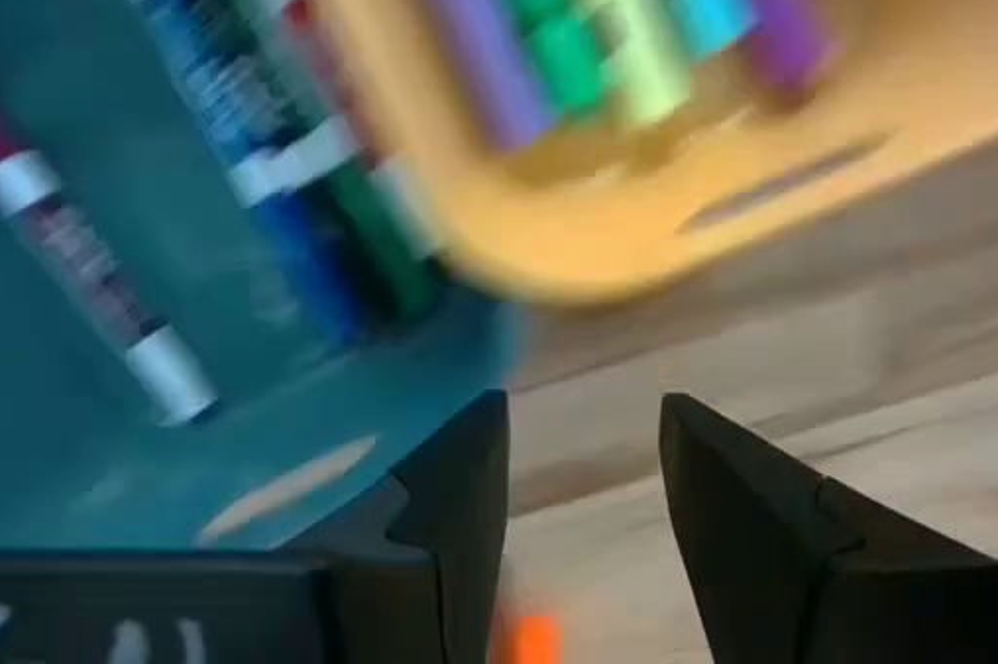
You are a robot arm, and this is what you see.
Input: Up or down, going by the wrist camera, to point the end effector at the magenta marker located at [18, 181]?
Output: Up
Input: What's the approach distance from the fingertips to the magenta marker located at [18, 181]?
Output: 10.2 centimetres
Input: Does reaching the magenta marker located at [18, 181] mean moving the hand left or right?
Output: Left
